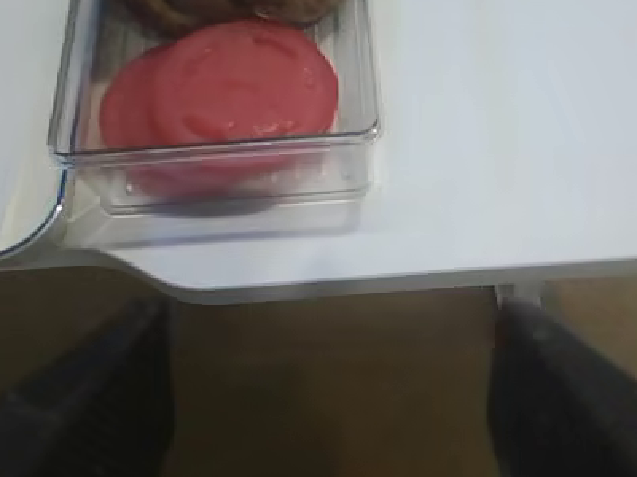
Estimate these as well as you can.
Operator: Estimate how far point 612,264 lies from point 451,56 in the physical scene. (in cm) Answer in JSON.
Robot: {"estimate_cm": 12.7}
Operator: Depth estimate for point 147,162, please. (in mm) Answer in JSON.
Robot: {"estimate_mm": 312}
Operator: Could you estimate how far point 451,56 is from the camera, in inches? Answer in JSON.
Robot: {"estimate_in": 14.9}
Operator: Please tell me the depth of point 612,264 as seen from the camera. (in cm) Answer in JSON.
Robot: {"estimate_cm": 32.7}
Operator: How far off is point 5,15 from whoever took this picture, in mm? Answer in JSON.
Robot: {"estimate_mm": 409}
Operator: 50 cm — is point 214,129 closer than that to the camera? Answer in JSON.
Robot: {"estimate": true}
